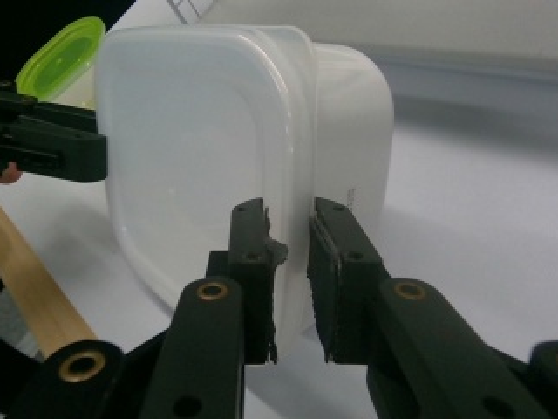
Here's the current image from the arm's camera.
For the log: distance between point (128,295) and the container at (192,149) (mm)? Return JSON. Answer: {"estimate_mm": 134}
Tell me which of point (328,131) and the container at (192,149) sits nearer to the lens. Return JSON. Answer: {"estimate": "point (328,131)"}
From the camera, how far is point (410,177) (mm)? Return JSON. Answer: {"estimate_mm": 198}
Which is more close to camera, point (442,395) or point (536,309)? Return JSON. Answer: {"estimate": "point (442,395)"}
